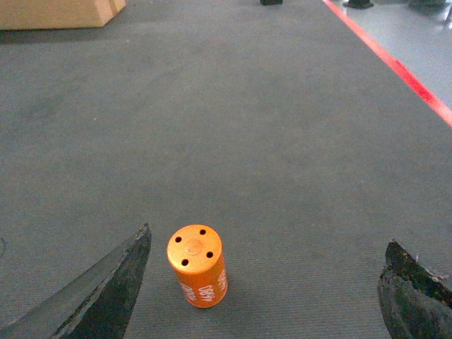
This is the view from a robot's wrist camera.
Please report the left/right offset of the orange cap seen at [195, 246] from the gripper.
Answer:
left 40mm
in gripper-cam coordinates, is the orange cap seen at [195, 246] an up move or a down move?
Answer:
down
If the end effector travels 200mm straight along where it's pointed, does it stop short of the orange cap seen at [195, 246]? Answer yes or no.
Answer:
no
